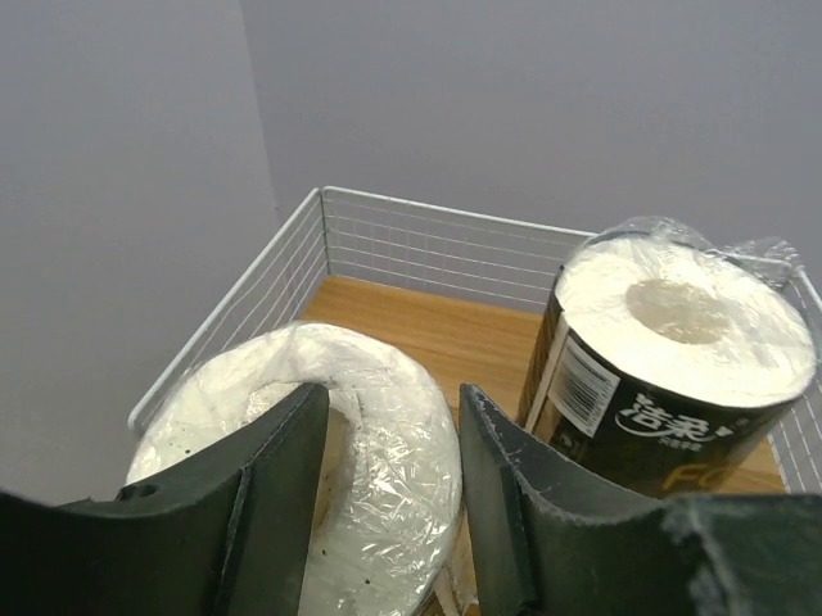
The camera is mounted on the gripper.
Question: Under 0.2 m from my fingertips to the upright black roll near [681, 372]? Return a boolean.
Answer: True

Question: Measure the sideways offset of the tilted black roll near [374, 386] from the jaws. (in m) Leave out the unit. Count right as positive.
Answer: -0.005

